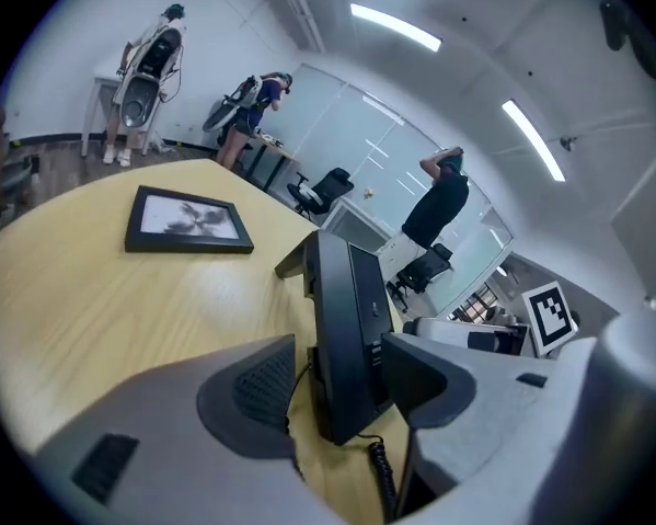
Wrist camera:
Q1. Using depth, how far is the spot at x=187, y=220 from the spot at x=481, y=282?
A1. Best guess: 4.05 m.

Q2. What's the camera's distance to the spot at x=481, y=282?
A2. Maybe 2.56 m.

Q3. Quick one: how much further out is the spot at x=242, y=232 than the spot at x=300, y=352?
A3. Something like 0.06 m.

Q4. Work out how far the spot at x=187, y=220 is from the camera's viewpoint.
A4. Its depth is about 0.17 m.

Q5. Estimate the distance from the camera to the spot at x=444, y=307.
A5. Estimated at 2.98 m.

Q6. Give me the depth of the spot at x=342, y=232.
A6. It's about 2.77 m away.

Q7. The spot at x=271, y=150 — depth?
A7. The camera is 2.48 m from the spot at x=271, y=150.

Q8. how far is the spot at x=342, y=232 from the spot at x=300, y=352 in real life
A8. Estimated: 2.68 m.

